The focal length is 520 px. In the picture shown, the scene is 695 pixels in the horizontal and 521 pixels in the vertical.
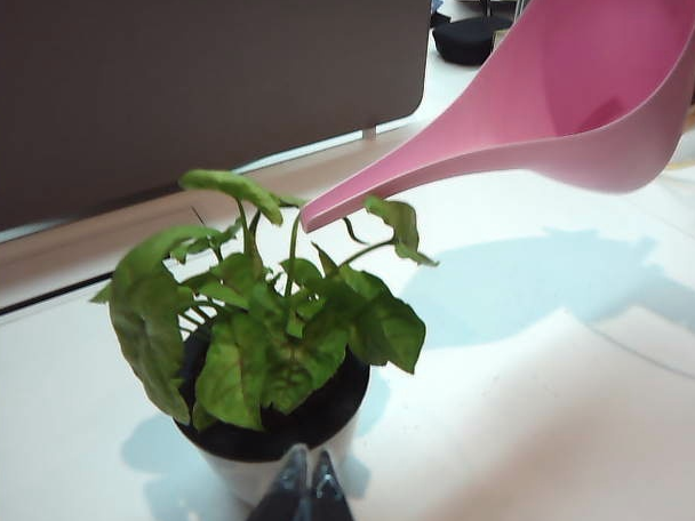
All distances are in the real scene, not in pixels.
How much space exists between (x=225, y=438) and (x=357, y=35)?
23.76 inches

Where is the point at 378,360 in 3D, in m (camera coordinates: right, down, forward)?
(0.017, 0.055, 0.283)

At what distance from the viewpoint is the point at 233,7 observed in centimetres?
62.6

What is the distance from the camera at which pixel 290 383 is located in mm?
262

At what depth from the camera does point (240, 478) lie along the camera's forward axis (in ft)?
1.082

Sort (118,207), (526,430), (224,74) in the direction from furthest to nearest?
(118,207)
(224,74)
(526,430)

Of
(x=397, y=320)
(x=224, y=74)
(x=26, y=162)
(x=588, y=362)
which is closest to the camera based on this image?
(x=397, y=320)

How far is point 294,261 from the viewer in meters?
0.343

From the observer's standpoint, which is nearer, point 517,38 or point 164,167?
point 517,38

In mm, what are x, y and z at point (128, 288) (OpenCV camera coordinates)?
(-88, 11, 213)

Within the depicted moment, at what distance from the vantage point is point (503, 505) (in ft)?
1.320

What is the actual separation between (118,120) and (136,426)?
1.216ft

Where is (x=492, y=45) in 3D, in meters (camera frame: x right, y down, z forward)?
(0.304, -0.453, 1.089)

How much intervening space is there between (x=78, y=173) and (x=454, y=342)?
0.495 metres

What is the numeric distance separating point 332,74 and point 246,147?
0.162 m

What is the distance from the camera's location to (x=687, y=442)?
1.438 feet

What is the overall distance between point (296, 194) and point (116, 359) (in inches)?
13.04

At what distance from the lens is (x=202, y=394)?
0.240 m

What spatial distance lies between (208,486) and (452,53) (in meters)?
0.997

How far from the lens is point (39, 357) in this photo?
1.717 ft

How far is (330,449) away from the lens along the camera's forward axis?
0.330 meters

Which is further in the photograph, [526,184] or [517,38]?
[526,184]

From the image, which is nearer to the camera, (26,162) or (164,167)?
(26,162)
